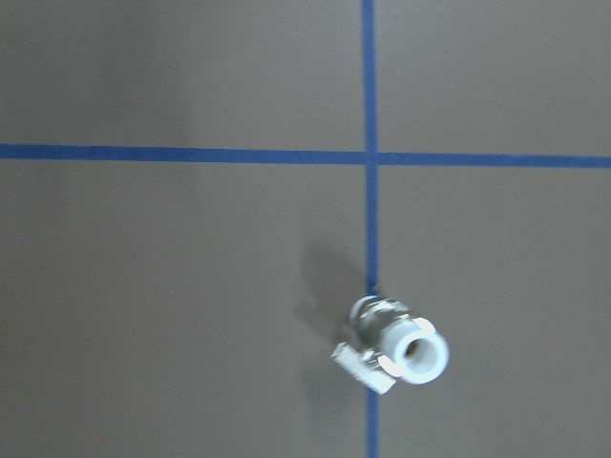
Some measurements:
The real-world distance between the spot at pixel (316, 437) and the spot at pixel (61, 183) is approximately 27 cm.
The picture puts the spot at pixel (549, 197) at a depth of 38 cm.
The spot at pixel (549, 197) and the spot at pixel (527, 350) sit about 13 cm from each other.
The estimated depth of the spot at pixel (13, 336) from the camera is 31 cm.
